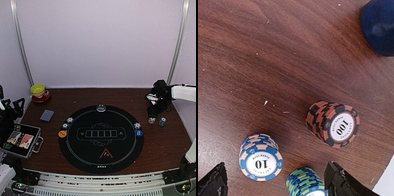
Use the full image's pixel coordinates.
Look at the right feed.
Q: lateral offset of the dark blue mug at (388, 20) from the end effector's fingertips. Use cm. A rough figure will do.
Looks like 12 centimeters to the right.

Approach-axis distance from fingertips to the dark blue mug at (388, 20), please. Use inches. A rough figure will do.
Around 3 inches to go.

